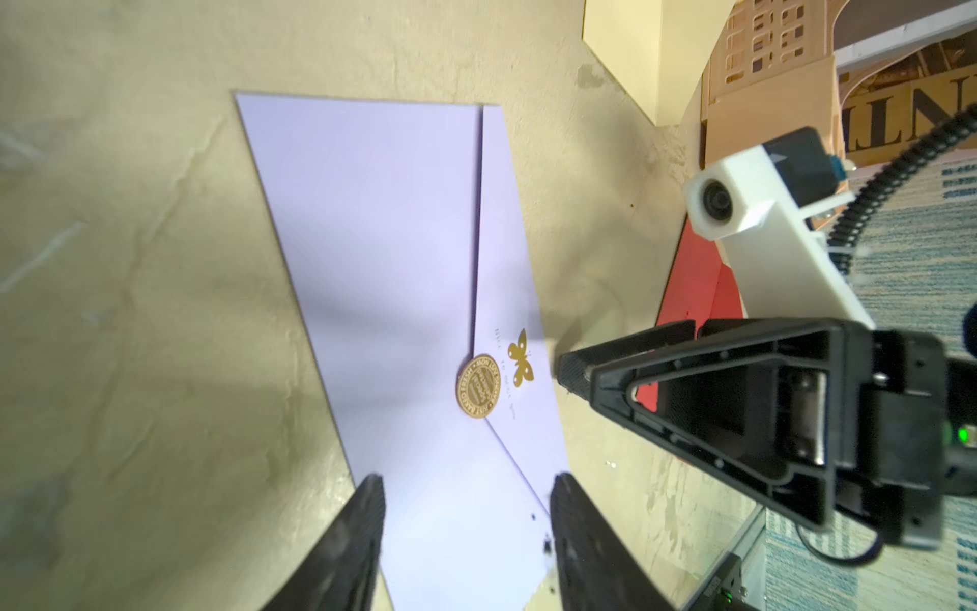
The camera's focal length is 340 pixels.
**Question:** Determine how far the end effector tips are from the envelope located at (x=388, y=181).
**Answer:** 4 in

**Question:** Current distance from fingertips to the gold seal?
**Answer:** 2 in

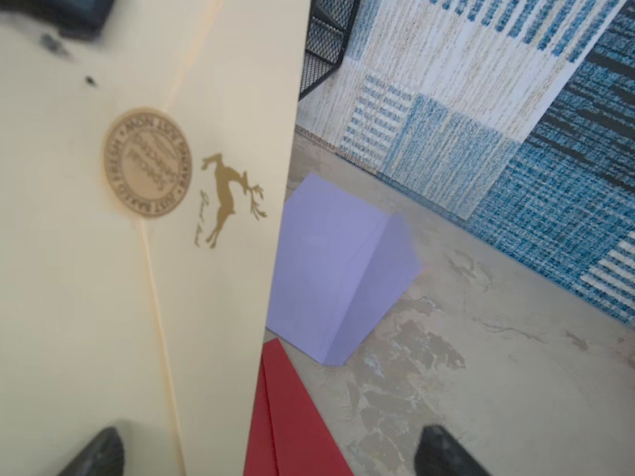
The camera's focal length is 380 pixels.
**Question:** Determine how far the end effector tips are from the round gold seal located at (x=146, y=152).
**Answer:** 3 in

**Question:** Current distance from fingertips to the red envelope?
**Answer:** 7 in

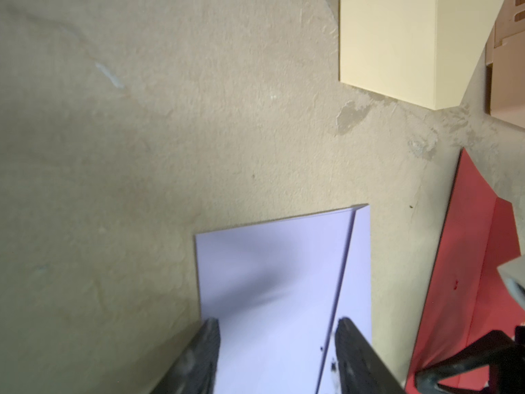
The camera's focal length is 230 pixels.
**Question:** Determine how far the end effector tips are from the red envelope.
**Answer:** 10 in

